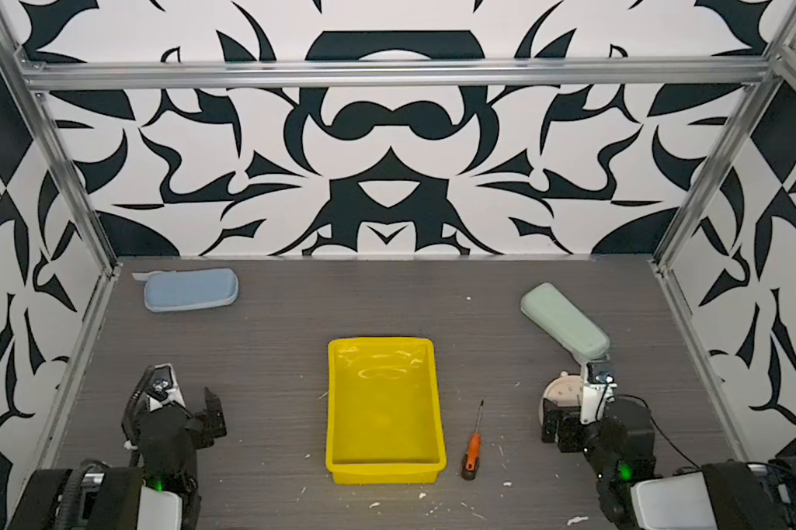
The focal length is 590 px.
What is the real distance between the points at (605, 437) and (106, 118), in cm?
95.2
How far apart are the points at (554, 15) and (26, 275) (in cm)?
95.6
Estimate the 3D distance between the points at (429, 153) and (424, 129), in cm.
5.4
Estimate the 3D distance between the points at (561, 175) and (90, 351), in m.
0.97
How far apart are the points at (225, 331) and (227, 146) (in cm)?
34.6
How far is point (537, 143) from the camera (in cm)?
108.3
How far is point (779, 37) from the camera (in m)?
0.91
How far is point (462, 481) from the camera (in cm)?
92.3
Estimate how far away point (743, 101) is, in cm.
99.2
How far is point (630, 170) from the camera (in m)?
1.12
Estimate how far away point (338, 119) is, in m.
1.04
